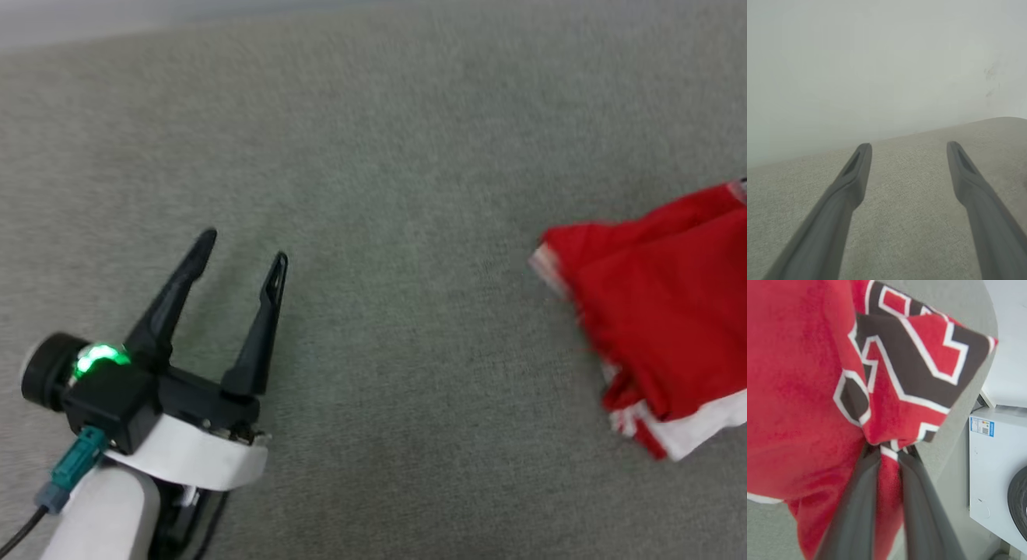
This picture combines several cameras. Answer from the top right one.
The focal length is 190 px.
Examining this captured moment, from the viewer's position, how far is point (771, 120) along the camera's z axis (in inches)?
17.34

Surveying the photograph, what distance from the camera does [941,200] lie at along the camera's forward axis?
0.23 m

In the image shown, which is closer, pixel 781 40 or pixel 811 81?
pixel 781 40

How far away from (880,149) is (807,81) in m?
0.23

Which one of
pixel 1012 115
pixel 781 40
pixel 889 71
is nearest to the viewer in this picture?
pixel 781 40

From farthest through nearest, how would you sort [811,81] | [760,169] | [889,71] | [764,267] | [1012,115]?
[1012,115]
[889,71]
[811,81]
[760,169]
[764,267]

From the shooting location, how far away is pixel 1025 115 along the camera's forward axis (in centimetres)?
88.5

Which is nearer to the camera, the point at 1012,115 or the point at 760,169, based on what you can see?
the point at 760,169

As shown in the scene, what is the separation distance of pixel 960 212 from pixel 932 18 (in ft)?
1.60

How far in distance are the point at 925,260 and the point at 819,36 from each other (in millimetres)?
433

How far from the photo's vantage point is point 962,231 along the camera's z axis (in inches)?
7.46

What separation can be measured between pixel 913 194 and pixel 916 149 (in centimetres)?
12.1

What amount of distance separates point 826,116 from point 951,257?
409mm

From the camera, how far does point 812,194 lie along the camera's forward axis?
0.809ft

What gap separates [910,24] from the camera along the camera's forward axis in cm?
46.6

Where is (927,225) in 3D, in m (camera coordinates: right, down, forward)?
(0.043, 0.090, 0.199)

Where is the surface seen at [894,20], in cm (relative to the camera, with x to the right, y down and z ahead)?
(1.8, -28.6, 44.7)

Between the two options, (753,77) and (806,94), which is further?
(806,94)

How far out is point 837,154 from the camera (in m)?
0.34

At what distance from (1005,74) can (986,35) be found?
0.20m

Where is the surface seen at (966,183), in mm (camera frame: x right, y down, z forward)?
(32, 18, 74)

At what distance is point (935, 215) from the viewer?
0.21m

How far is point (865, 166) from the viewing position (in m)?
0.10
